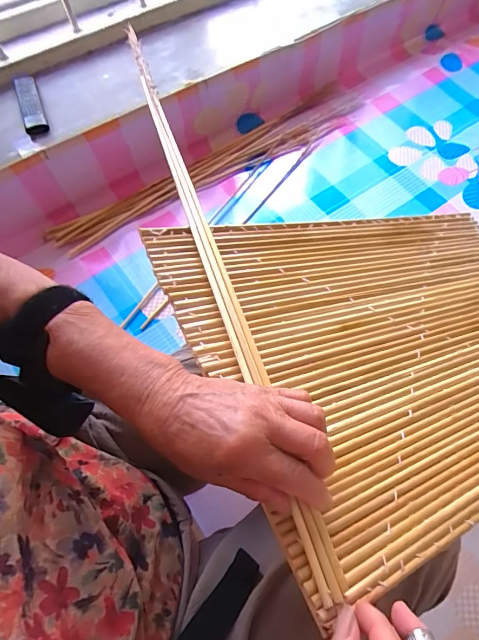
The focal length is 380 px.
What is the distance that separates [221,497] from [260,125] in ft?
2.970

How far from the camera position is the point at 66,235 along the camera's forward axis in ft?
3.044

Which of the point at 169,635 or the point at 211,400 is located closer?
the point at 211,400

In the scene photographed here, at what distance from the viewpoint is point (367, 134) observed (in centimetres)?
98.5

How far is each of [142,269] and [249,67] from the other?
22.47 inches

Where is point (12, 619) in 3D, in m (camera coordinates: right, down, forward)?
(-0.113, 0.154, 0.200)

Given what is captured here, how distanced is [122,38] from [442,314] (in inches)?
39.42

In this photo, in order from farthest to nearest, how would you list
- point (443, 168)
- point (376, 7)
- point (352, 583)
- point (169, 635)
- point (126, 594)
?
point (376, 7)
point (443, 168)
point (169, 635)
point (126, 594)
point (352, 583)

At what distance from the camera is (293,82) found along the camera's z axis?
104.8cm

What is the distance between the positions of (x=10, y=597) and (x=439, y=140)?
3.739ft

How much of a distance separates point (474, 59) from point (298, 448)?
1334 millimetres

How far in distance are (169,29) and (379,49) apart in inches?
22.00

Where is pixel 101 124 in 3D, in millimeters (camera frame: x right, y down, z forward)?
(-280, -411, 904)

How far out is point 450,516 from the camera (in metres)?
0.268

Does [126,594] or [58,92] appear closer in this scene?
[126,594]

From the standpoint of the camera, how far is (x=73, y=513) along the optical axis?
0.277m

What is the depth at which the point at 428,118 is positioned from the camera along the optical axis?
1000 millimetres

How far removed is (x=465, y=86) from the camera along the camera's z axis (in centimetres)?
99.5

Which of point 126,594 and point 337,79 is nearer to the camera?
point 126,594

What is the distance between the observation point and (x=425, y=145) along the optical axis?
941 millimetres

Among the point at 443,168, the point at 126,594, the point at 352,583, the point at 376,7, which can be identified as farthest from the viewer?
the point at 376,7

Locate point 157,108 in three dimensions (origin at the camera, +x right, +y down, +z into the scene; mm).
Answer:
(-103, -284, 566)

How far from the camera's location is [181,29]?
997mm
